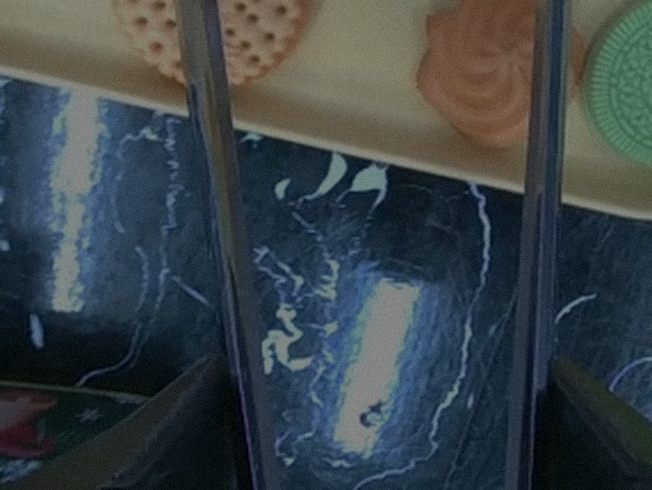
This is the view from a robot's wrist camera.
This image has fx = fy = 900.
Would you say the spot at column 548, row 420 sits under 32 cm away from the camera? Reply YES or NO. YES
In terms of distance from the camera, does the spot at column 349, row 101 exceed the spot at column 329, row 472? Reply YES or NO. NO
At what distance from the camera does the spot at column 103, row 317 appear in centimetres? Maybe 26.4 cm.
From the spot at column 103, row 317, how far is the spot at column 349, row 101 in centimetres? 9.7 cm
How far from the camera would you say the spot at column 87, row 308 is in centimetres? Approximately 26.4 cm.
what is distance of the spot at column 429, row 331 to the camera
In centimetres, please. 25.8 cm from the camera.
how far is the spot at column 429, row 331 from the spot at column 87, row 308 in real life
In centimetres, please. roughly 9.9 cm
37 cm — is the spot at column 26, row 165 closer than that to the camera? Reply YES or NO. YES
